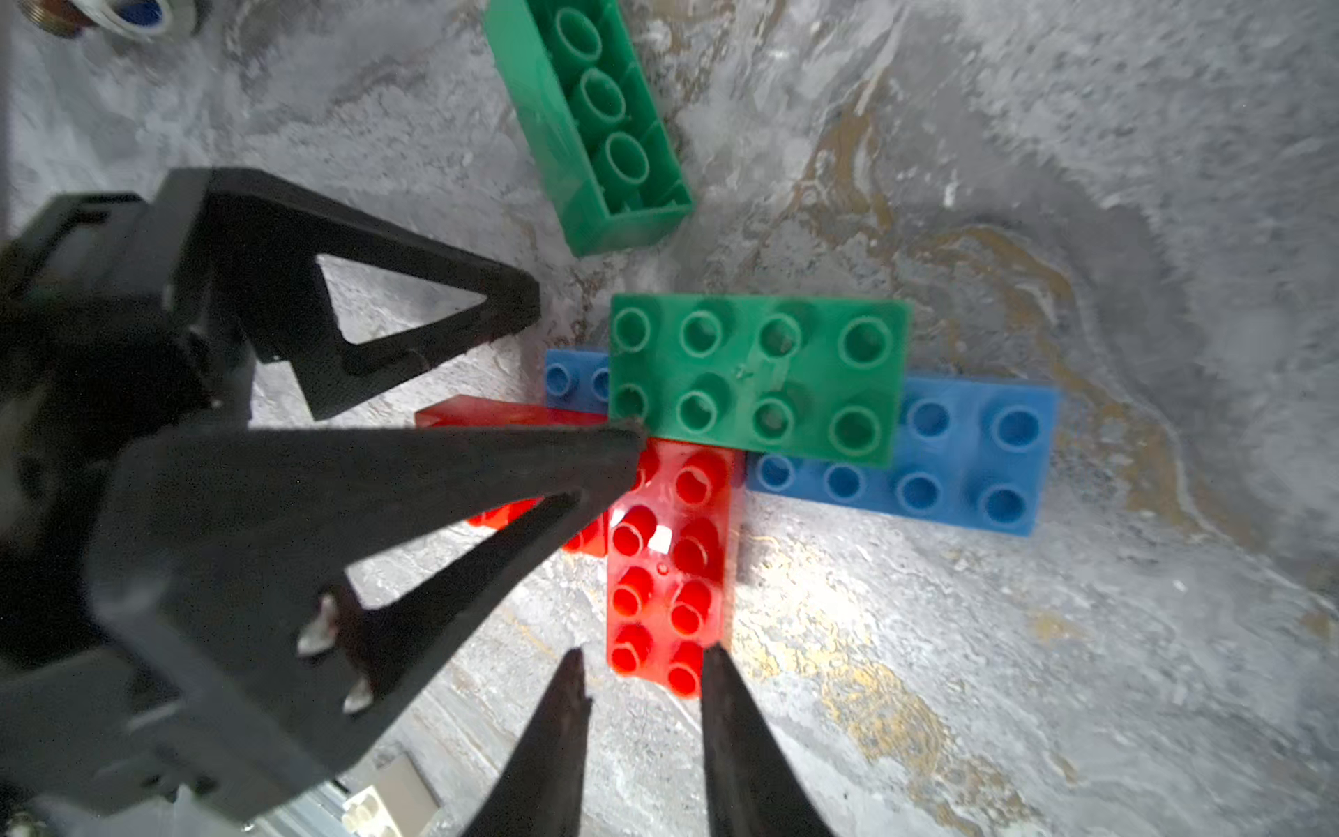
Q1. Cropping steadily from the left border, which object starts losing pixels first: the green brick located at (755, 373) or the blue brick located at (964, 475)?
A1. The green brick.

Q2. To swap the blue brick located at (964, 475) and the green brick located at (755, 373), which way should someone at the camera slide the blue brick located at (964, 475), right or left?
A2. Left.

